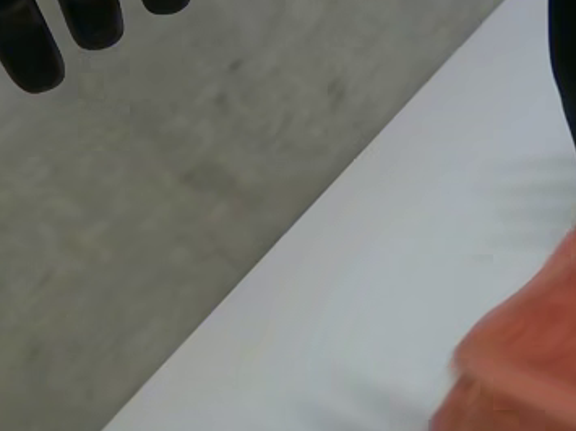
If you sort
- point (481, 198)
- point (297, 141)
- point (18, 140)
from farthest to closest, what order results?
point (297, 141), point (18, 140), point (481, 198)

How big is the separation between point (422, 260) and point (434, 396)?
5.17 inches

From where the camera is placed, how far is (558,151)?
1.424ft

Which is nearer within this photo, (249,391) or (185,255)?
(249,391)

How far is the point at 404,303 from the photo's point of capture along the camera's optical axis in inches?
16.47

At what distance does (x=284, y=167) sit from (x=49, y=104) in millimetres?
248

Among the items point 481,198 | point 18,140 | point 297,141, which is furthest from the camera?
point 297,141

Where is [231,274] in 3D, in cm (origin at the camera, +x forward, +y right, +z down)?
(67.4, -6.0, 6.3)

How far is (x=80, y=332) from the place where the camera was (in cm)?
60.8

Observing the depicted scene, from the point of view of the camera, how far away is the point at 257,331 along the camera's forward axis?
0.544 meters

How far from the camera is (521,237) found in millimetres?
387

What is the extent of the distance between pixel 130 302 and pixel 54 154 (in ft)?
0.523

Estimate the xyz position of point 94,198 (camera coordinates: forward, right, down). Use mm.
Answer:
(614, -186, -16)

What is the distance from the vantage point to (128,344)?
62.7 cm

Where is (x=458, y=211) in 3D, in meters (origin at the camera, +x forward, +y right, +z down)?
(0.465, 0.124, -0.003)

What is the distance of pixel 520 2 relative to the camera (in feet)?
2.544

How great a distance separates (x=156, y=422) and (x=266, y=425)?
16.3 cm

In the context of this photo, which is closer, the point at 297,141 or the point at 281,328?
the point at 281,328

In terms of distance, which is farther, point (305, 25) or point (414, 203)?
point (305, 25)

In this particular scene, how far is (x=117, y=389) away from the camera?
0.622 meters

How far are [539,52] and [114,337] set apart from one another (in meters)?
0.489

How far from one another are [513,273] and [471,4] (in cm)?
54.6

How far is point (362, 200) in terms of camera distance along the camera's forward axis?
615 mm
